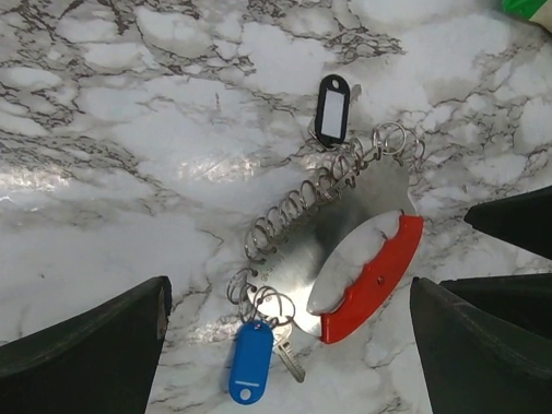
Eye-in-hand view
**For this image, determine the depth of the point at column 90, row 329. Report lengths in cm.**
Roughly 9.8 cm

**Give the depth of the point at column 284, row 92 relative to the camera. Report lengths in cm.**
Roughly 27.1 cm

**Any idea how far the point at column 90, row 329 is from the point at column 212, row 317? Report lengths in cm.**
Roughly 15.6 cm

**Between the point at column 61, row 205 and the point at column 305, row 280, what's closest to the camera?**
The point at column 61, row 205

